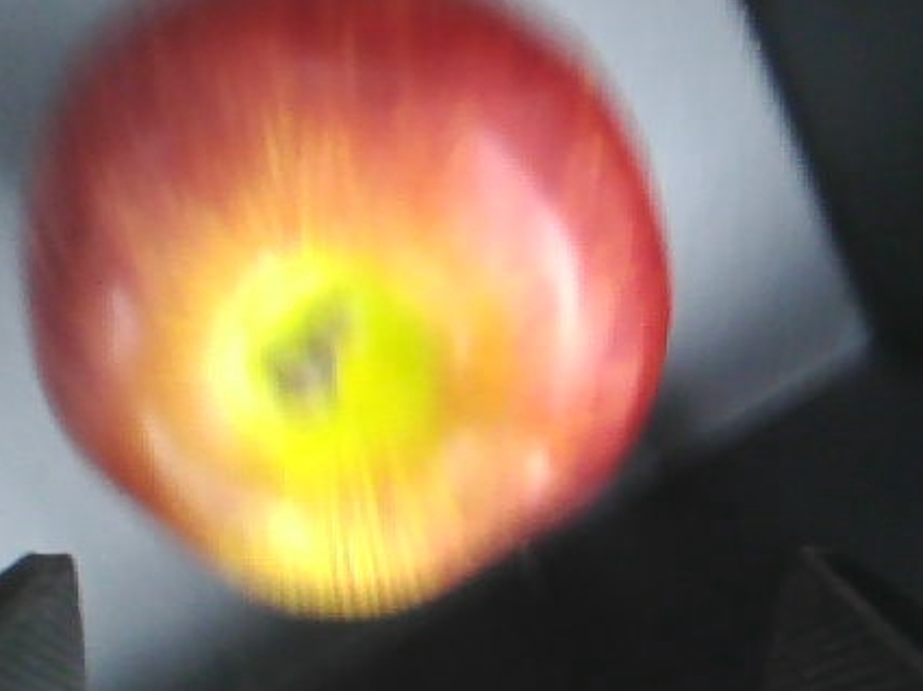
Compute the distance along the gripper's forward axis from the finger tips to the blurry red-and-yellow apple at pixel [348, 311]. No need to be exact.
Approx. 11 mm
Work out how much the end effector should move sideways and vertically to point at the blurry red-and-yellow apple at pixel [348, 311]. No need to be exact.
8 mm left; 35 mm up
